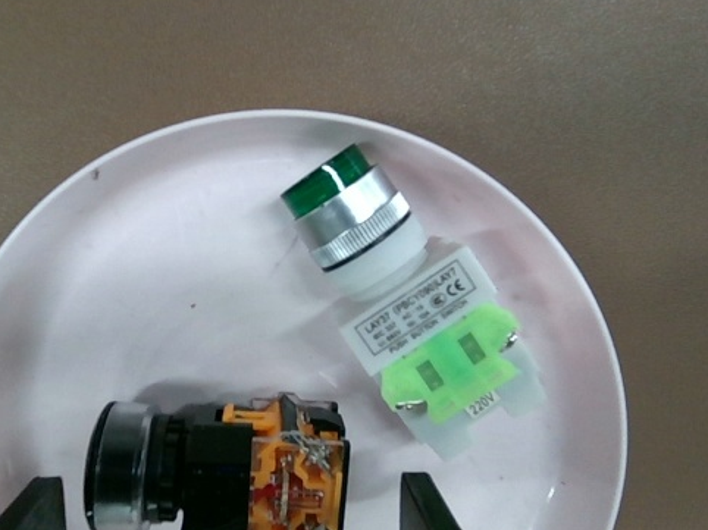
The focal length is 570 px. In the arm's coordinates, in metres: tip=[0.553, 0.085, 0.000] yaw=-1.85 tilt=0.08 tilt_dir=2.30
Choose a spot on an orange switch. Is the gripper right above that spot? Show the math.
Orange switch: pixel (238, 479)
Going straight down, the gripper lands at: (236, 487)
Offset right in the image ≈ 0.004 m
Offset up in the image ≈ 0.013 m
Image right, in the arm's axes = (cos(yaw), sin(yaw)) = (cos(-1.85), sin(-1.85)) = (-0.276, -0.961)
Image up, in the arm's axes = (-sin(yaw), cos(yaw)) = (0.961, -0.276)
Move = offset right * image right + offset up * image up = 0.004 * (-0.276, -0.961) + 0.013 * (0.961, -0.276) = (0.011, -0.007) m
New position = tip + move = (0.553, 0.085) + (0.011, -0.007) = (0.564, 0.078) m
Length of the move = sqrt(0.011^2 + (-0.007)^2) = 0.013 m
Lined up (within 0.02 m)? 0.013 < 0.02, so yes
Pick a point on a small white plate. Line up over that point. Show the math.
Small white plate: pixel (165, 253)
Going straight down, the gripper lands at: (236, 487)
Offset right in the image ≈ -0.019 m
Offset up in the image ≈ 0.067 m
Image right, in the arm's axes = (cos(yaw), sin(yaw)) = (cos(-1.85), sin(-1.85)) = (-0.276, -0.961)
Image up, in the arm's axes = (-sin(yaw), cos(yaw)) = (0.961, -0.276)
Move = offset right * image right + offset up * image up = -0.019 * (-0.276, -0.961) + 0.067 * (0.961, -0.276) = (0.070, 0.000) m
New position = tip + move = (0.553, 0.085) + (0.070, 0.000) = (0.623, 0.085) m
Length of the move = sqrt(0.070^2 + 0.000^2) = 0.070 m
Lined up before moving (within 0.02 m)? 0.070 >= 0.02, so no
